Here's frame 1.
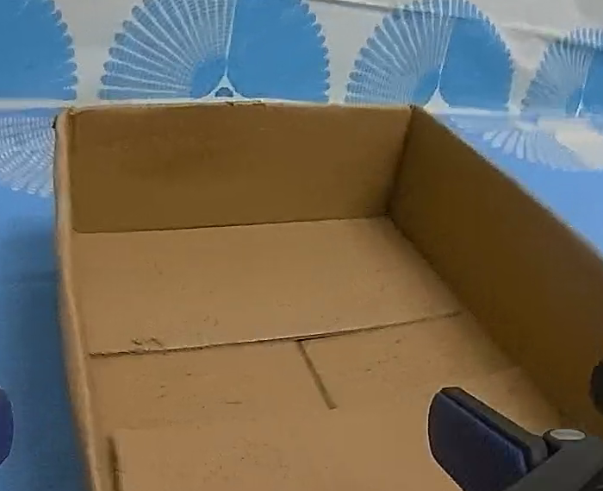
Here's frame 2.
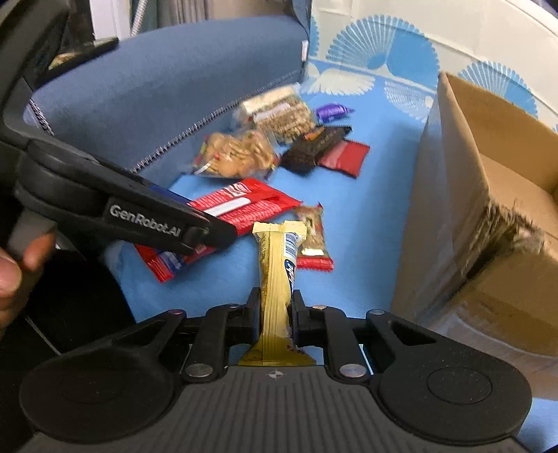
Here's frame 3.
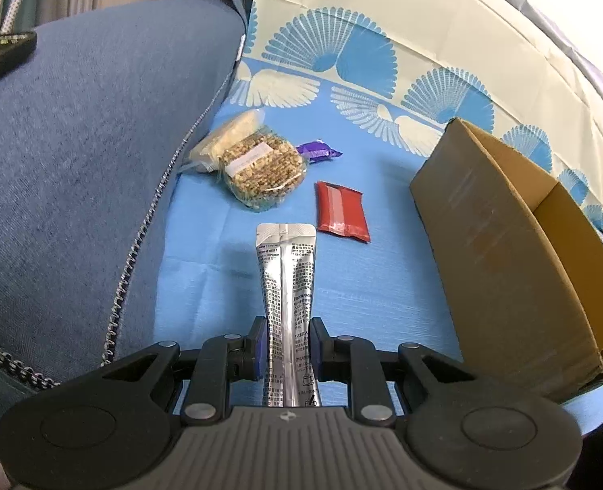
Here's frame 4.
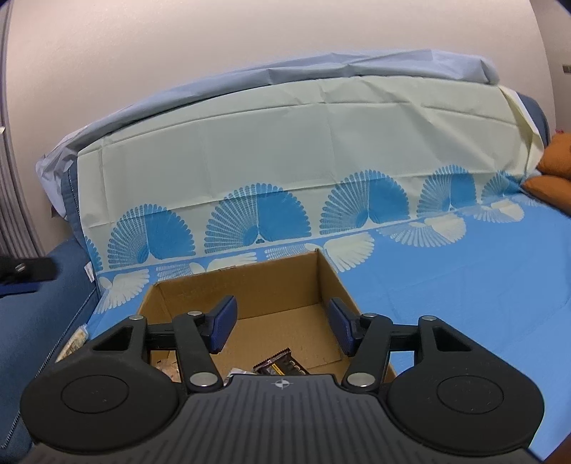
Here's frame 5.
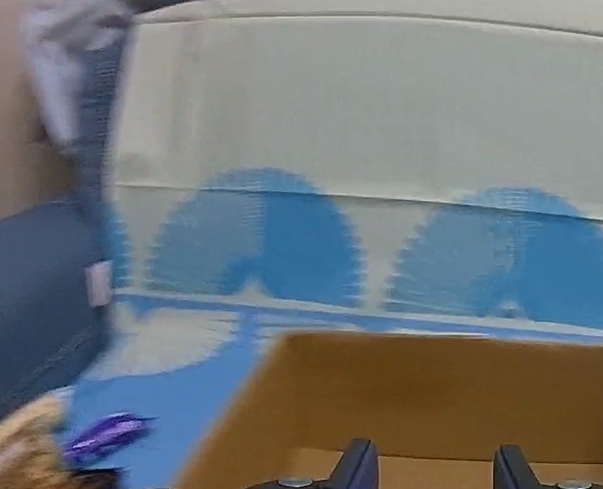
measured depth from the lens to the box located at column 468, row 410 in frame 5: 16.6 in
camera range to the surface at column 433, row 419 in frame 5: 17.0 in
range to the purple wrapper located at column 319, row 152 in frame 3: 14.1 in
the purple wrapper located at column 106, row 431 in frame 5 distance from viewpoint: 20.1 in
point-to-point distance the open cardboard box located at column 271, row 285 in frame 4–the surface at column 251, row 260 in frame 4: 9.8 in
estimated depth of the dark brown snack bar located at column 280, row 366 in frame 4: 12.5 in
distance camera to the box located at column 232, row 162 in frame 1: 18.1 in
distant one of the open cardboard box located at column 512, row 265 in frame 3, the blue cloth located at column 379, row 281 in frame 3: the blue cloth
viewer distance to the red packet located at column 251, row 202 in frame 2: 8.5 in
